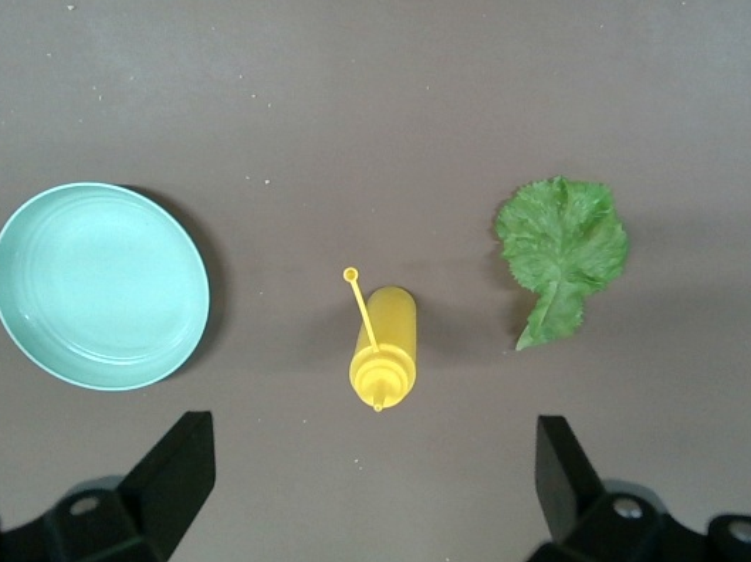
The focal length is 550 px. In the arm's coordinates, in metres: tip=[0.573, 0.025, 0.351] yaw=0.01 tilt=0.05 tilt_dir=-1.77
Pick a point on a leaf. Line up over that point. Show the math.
Leaf: pixel (560, 229)
Spot straight below the gripper: (405, 230)
Error right in the picture ≈ 0.141 m
Error up in the picture ≈ 0.002 m
Picture right, in the arm's axes = (cos(yaw), sin(yaw)) = (cos(0.01), sin(0.01)) = (1.000, 0.010)
Picture up, in the arm's axes = (-sin(yaw), cos(yaw)) = (-0.010, 1.000)
Move = error right * picture right + error up * picture up = 0.141 * (1.000, 0.010) + 0.002 * (-0.010, 1.000) = (0.141, 0.003) m
Goal = tip + move = (0.573, 0.025) + (0.141, 0.003) = (0.714, 0.028) m
Distance to move = sqrt(0.141^2 + 0.003^2) = 0.141 m
Lined up to begin with (within 0.02 m)? 0.141 >= 0.02, so no
